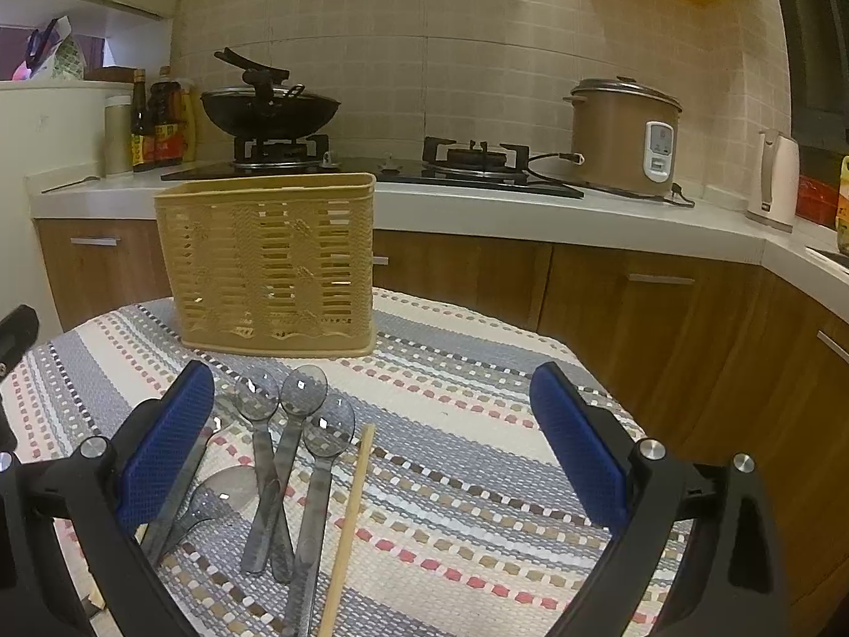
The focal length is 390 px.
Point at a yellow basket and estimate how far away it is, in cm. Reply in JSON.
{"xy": [269, 260], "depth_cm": 29.2}
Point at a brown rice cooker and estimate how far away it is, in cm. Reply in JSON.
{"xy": [624, 138], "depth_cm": 63.8}
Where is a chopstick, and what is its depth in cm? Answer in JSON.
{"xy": [342, 557], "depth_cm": 14.9}
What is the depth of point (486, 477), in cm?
19.6
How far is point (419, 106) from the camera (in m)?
0.990
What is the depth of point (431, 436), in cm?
23.3
